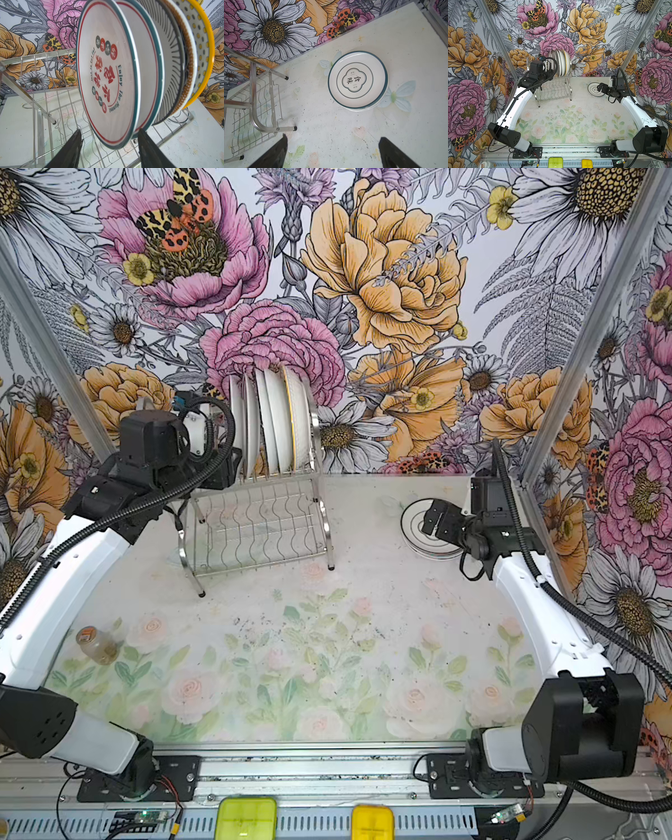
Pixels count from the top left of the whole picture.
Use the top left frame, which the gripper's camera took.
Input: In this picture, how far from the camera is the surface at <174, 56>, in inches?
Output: ~3.7 in.
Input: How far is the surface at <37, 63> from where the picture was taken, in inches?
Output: ~16.1 in.
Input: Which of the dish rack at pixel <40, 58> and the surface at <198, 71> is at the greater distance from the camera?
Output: The dish rack at pixel <40, 58>.
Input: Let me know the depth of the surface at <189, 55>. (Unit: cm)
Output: ~9.4 cm.
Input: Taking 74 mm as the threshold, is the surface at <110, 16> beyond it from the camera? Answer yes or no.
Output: Yes.
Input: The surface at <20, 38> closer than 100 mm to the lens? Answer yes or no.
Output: No.
